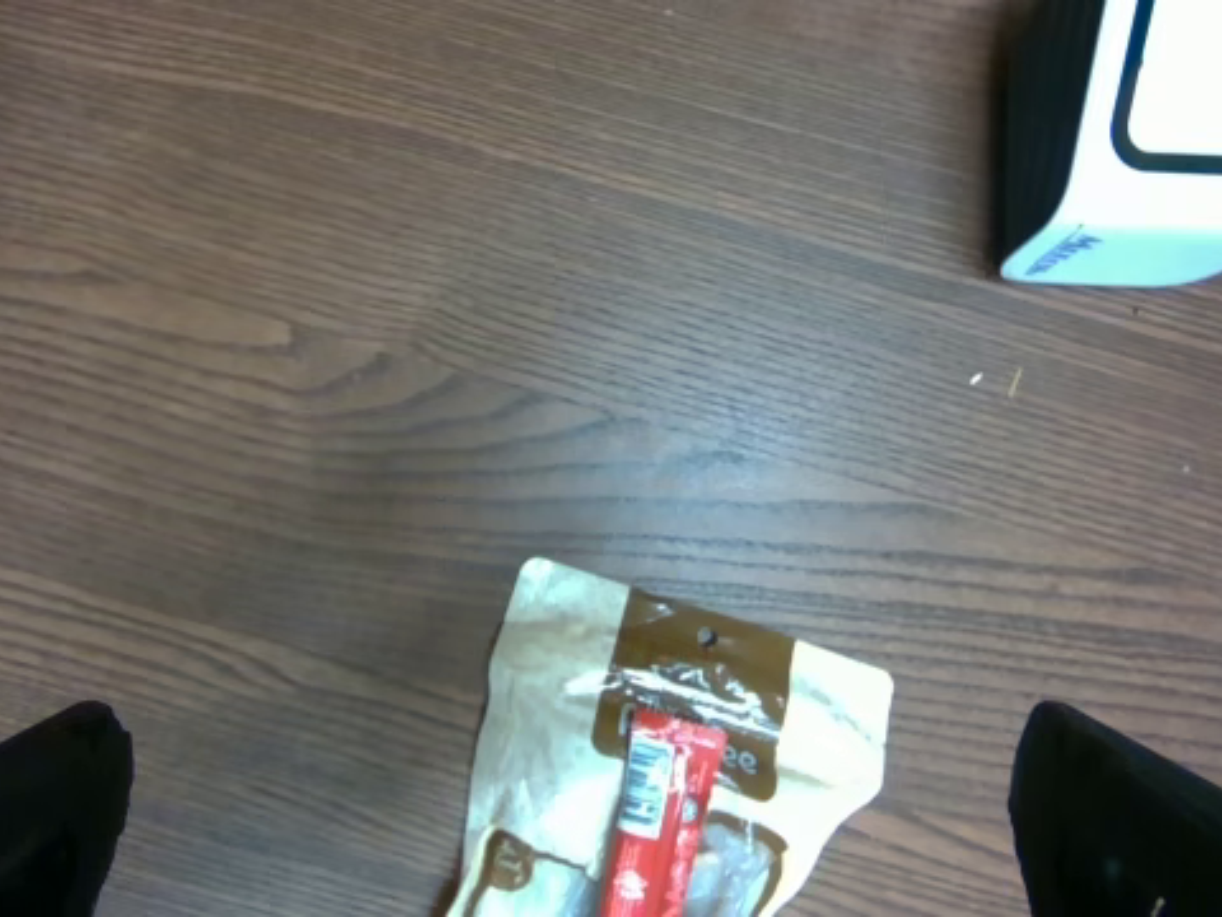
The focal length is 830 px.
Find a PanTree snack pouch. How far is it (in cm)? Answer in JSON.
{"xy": [609, 650], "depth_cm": 32.7}
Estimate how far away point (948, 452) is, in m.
0.338
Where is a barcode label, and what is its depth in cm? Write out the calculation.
Location: (647, 773)
Edge pixels: (637, 834), (653, 738)
Apparent size = √((653 − 637)² + (834 − 738)²) = 97 px
True size ≈ 3.4 cm
Distance = focal length × true size ÷ apparent size = 830 × 3.4 ÷ 97 = 29.1 cm
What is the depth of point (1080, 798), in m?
0.077
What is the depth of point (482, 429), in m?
0.333
